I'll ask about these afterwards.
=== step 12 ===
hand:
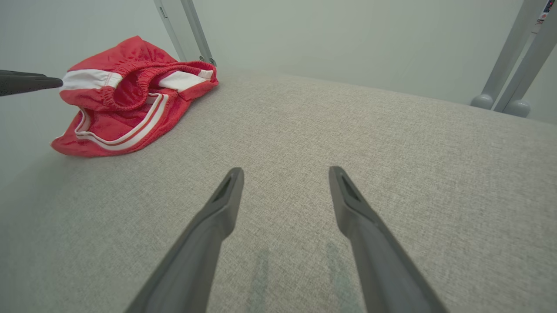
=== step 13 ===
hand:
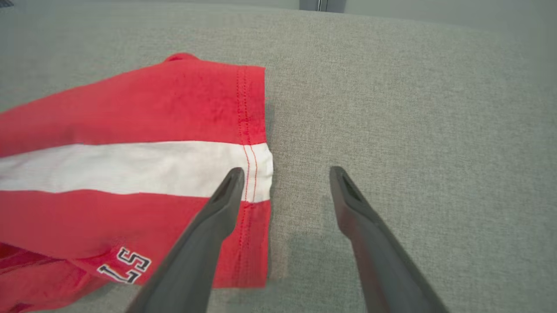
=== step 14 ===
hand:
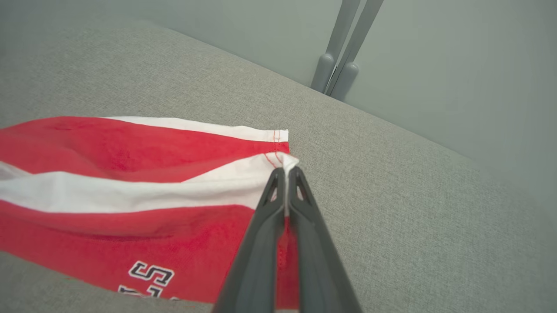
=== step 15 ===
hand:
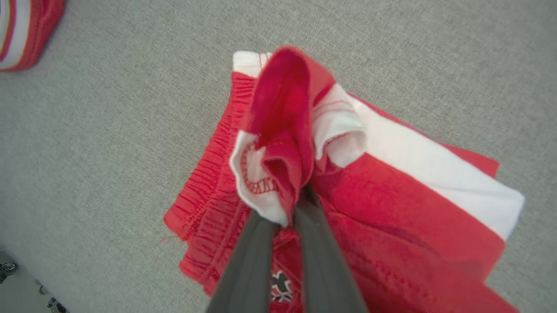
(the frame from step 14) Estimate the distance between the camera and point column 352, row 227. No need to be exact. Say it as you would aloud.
Twenty-three centimetres
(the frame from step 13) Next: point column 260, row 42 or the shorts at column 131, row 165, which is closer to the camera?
The shorts at column 131, row 165
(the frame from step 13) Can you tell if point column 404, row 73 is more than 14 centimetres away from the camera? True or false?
True
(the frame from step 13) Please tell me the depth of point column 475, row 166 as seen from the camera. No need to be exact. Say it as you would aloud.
Seventeen centimetres
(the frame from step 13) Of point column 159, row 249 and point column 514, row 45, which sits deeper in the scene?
Point column 514, row 45
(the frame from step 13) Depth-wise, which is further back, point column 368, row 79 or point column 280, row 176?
Point column 368, row 79
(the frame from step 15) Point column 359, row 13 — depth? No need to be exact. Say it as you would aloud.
Thirteen centimetres
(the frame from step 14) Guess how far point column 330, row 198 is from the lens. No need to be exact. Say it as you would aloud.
Twenty-four centimetres
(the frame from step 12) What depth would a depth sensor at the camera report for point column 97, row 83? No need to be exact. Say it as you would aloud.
Twenty-eight centimetres
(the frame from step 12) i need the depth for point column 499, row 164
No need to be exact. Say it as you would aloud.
Eighteen centimetres
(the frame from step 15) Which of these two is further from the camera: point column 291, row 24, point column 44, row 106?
Point column 44, row 106
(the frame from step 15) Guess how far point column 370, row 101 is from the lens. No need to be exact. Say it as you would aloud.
Thirteen centimetres
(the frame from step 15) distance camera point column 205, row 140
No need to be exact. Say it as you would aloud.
Fourteen centimetres
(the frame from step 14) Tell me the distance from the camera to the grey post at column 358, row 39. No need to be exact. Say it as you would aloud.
Fifty-one centimetres
